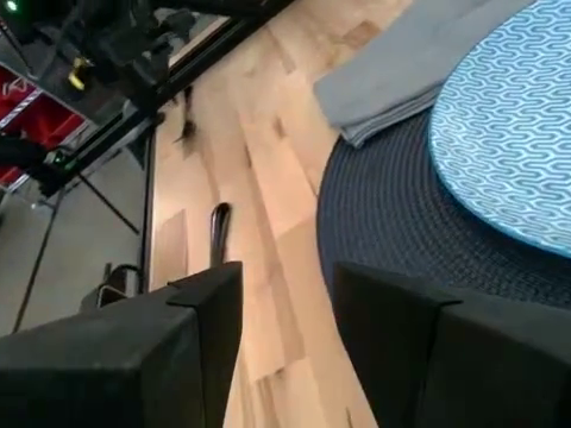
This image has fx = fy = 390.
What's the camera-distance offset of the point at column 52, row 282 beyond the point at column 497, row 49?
About 1975 millimeters.
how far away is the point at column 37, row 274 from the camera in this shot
About 2453 millimeters.
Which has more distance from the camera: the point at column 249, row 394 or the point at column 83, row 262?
The point at column 83, row 262.
